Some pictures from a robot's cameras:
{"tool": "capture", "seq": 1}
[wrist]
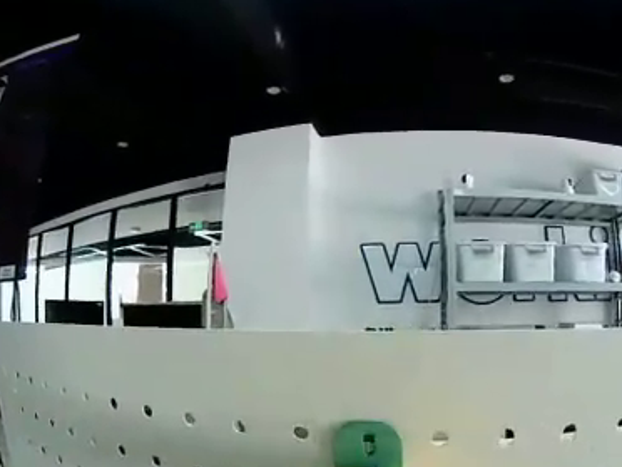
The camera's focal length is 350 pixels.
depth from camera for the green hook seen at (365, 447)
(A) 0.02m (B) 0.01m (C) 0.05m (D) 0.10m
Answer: (D) 0.10m
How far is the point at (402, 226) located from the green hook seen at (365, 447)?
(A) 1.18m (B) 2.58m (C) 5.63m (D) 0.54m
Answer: (B) 2.58m
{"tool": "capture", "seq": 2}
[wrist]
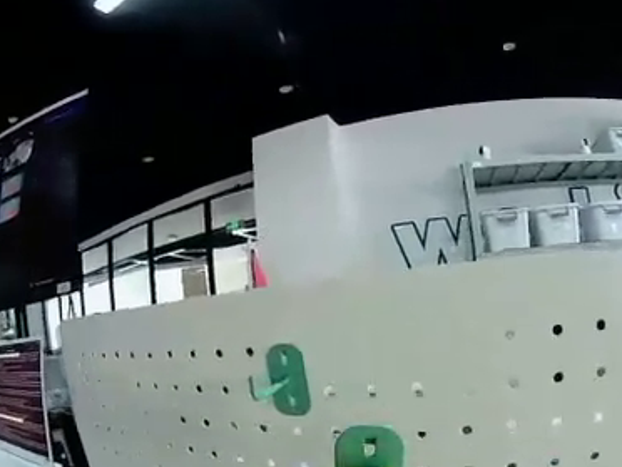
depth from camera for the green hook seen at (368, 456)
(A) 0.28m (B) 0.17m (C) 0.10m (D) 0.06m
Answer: (C) 0.10m
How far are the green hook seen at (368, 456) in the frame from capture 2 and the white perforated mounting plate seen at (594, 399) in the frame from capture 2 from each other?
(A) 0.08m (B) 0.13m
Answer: (B) 0.13m
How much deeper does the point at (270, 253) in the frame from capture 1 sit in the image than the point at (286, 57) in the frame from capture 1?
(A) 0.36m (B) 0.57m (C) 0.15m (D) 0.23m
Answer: (A) 0.36m
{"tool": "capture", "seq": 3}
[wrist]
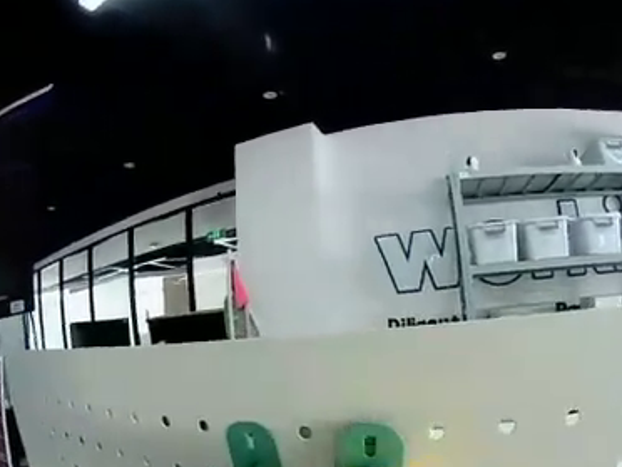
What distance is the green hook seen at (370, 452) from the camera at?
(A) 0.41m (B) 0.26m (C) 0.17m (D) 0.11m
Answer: (D) 0.11m
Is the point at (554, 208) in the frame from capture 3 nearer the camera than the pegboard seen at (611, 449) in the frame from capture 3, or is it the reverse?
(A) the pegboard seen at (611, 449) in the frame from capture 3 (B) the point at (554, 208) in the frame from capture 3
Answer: (A) the pegboard seen at (611, 449) in the frame from capture 3
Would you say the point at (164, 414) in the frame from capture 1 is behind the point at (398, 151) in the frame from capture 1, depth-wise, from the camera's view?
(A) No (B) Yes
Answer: (A) No
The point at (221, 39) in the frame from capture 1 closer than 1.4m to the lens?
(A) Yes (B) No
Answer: (B) No
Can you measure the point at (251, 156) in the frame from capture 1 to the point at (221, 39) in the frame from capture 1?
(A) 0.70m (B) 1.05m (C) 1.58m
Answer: (B) 1.05m
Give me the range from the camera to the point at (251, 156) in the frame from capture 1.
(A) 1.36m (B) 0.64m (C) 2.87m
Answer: (C) 2.87m
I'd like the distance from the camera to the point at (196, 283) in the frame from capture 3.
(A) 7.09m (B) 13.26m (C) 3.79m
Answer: (C) 3.79m
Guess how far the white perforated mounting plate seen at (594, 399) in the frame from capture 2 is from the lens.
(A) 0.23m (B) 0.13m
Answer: (B) 0.13m
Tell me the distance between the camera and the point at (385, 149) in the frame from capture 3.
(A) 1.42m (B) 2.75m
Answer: (B) 2.75m
